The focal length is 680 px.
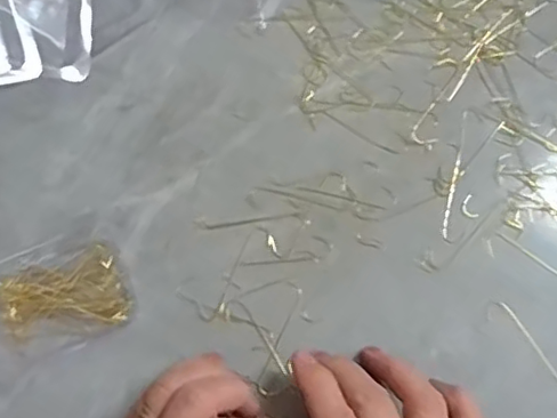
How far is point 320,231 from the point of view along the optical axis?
397mm

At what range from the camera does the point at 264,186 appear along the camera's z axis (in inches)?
16.13

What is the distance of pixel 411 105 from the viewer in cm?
42.3

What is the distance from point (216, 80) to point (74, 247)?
13.7 centimetres

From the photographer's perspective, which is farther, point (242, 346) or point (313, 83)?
point (313, 83)

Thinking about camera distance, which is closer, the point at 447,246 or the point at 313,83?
the point at 447,246

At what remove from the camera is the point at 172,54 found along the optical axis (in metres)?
0.445

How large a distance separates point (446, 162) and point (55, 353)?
0.827 feet

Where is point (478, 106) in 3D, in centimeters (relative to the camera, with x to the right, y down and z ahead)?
(12.5, -6.4, 42.1)

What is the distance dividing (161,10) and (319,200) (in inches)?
6.79

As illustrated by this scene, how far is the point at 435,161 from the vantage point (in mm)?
408

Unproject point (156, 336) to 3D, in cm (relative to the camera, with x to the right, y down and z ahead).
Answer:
(-6.8, 7.1, 38.0)

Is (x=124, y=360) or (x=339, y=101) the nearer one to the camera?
(x=124, y=360)

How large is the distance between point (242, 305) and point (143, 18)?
0.677ft

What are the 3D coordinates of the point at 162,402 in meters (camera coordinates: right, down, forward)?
(-0.055, 0.091, 0.319)

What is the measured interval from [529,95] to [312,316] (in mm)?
196

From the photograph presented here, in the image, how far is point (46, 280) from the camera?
1.270 ft

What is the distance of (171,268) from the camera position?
1.287ft

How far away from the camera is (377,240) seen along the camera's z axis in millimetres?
394

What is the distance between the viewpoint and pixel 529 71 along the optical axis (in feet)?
1.408

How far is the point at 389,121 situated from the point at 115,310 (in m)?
0.198
